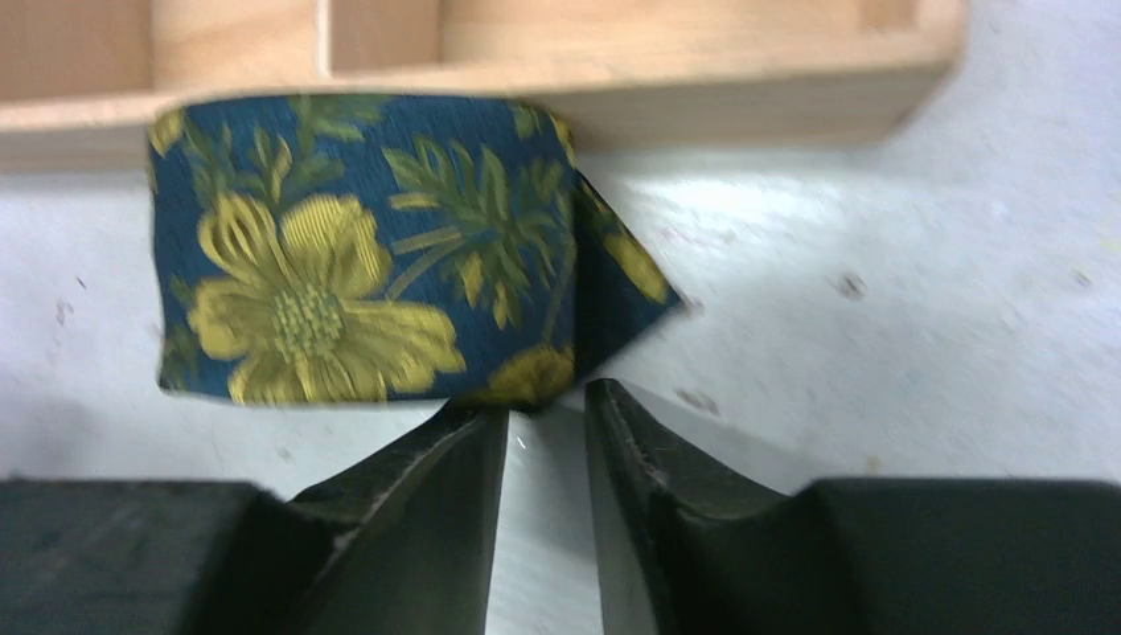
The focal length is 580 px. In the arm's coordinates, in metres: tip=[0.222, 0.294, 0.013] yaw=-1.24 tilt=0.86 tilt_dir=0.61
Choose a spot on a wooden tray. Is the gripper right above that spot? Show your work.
Wooden tray: pixel (664, 72)
Spot straight below the gripper: (553, 382)
Error right in the picture ~ 0.035 m
Error up in the picture ~ 0.062 m
Picture right, in the arm's axes = (cos(yaw), sin(yaw)) = (cos(-1.24), sin(-1.24)) = (0.325, -0.946)
Picture up, in the arm's axes = (-sin(yaw), cos(yaw)) = (0.946, 0.325)
Move = error right * picture right + error up * picture up = 0.035 * (0.325, -0.946) + 0.062 * (0.946, 0.325) = (0.070, -0.013) m
Target = tip + move = (0.222, 0.294) + (0.070, -0.013) = (0.292, 0.281) m
Length of the move = sqrt(0.070**2 + (-0.013)**2) = 0.071 m
Lined up (within 0.02 m)? 0.071 >= 0.02, so no
